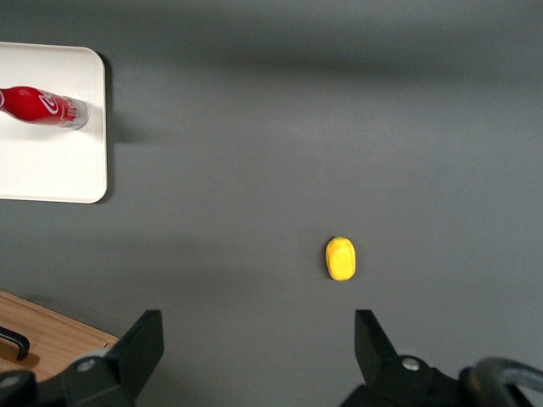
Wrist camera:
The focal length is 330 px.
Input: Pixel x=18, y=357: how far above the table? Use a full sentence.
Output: Relative to the table, the height of pixel x=18, y=357 is 128 mm.
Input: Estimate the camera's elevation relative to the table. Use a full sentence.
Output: The lens's height over the table is 586 mm.
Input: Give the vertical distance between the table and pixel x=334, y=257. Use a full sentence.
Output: Measured up from the table, pixel x=334, y=257 is at 38 mm.
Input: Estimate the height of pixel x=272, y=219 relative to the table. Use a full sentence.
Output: Pixel x=272, y=219 is 0 mm above the table.
